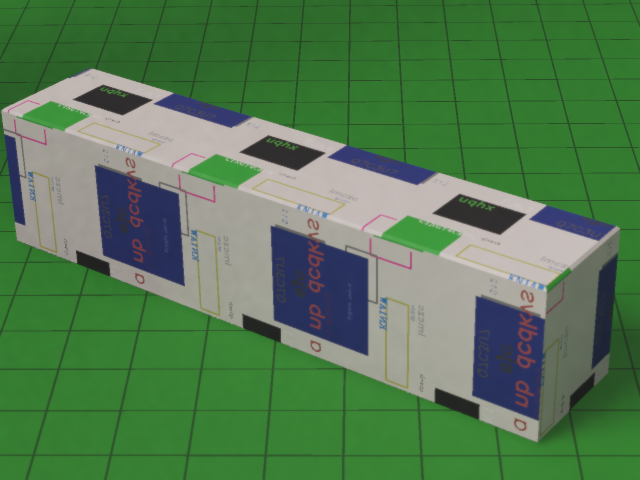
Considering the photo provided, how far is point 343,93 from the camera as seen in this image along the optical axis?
0.612 meters

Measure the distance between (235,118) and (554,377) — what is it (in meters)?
0.131

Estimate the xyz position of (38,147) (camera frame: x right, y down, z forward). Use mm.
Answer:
(-85, -28, 489)

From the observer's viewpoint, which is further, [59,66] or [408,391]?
[59,66]

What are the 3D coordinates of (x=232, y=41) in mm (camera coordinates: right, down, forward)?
(-36, -81, 659)

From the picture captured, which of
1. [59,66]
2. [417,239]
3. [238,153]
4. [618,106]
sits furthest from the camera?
[59,66]

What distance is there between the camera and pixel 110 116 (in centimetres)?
48.6

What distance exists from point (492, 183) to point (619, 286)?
0.247ft

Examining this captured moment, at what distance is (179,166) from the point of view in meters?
0.456

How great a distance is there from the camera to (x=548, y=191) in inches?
21.25

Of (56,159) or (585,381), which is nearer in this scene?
(585,381)

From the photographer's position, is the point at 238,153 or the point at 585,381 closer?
the point at 585,381

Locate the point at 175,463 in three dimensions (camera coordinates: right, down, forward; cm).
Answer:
(-3.7, 5.7, 41.2)

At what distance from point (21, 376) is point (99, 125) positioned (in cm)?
8.0

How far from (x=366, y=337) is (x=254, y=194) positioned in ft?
0.162

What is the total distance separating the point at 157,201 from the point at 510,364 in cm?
11.8

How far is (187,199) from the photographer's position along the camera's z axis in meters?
0.458

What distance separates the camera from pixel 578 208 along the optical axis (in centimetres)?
52.9

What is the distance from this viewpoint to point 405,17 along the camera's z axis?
2.228ft

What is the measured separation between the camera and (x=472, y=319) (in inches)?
16.24

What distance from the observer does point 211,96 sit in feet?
2.006

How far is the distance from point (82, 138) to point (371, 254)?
0.103m

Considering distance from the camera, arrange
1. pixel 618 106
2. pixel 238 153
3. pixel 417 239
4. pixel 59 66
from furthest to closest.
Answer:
pixel 59 66, pixel 618 106, pixel 238 153, pixel 417 239
